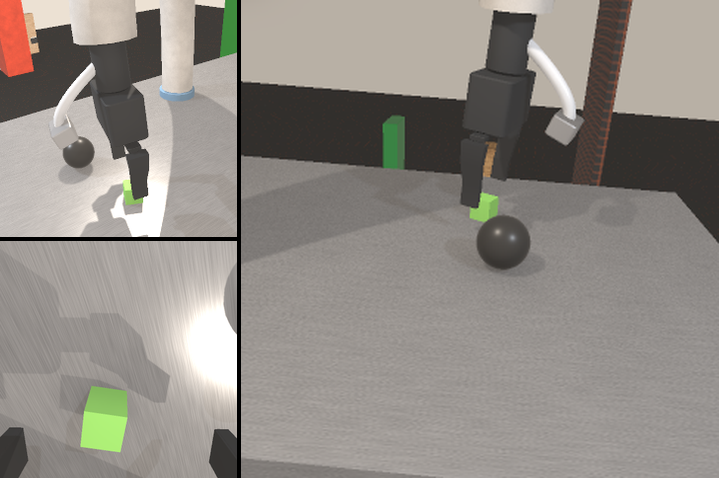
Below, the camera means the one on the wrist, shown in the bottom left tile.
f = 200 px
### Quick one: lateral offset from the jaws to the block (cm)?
That's 0.8 cm left.

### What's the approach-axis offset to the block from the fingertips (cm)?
About 1.1 cm.

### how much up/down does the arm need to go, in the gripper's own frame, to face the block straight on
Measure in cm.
You need 0.8 cm up.

